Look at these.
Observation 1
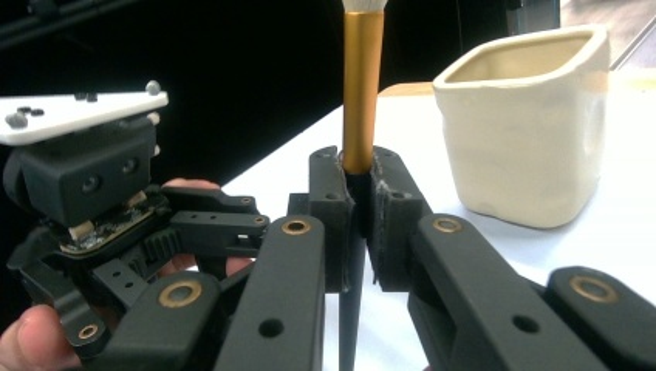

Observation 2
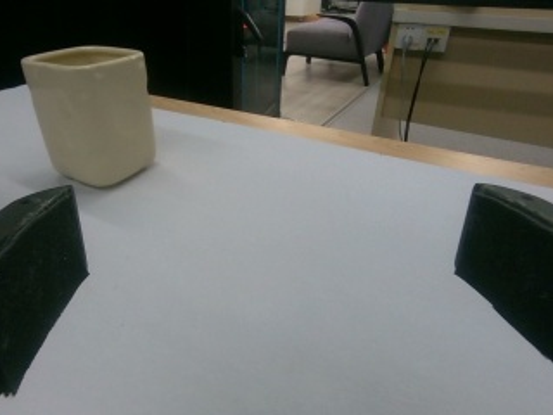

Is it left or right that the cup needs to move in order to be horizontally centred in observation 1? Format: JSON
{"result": "left"}
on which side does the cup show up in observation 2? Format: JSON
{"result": "left"}
